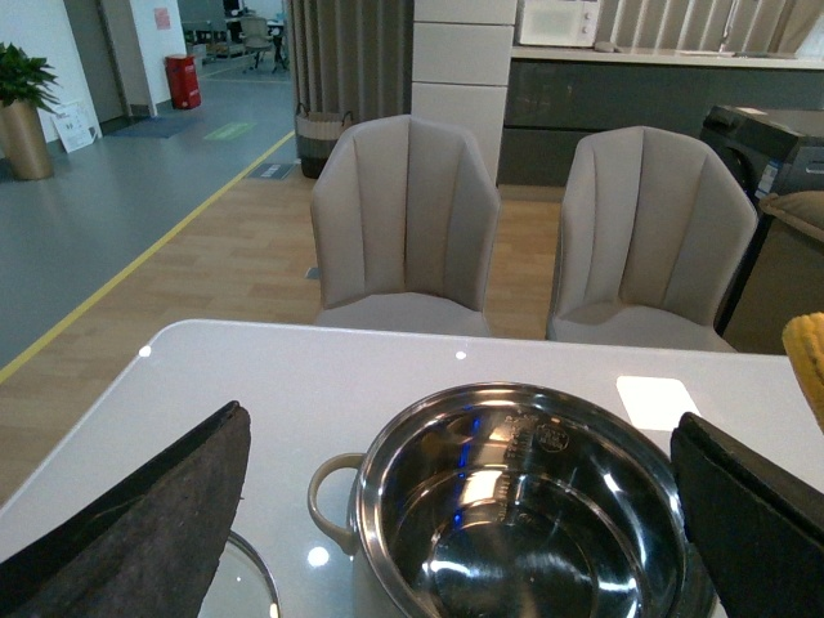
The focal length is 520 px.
Moving straight along its axis, the tool tip reaches the level of the pot near (515, 393) after 269mm.
The left/right displacement of the pot near (515, 393) relative to the tool tip is 81mm to the right.
